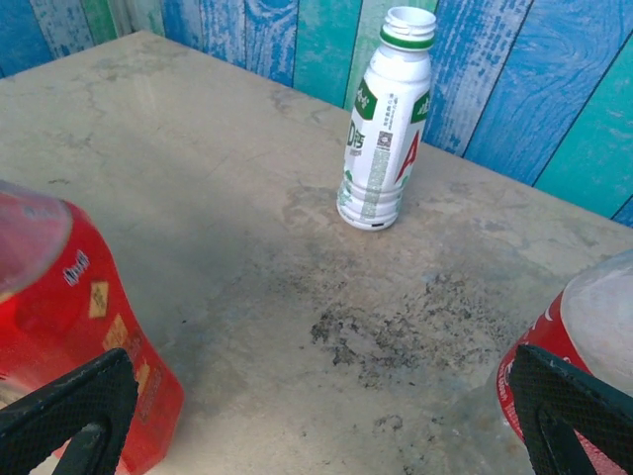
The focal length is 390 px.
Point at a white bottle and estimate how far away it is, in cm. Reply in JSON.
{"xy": [390, 111], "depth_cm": 30.4}
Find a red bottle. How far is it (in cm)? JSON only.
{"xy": [64, 307], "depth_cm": 13.2}
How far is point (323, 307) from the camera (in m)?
0.341
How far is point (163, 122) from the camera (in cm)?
50.9
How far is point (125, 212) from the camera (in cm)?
39.7
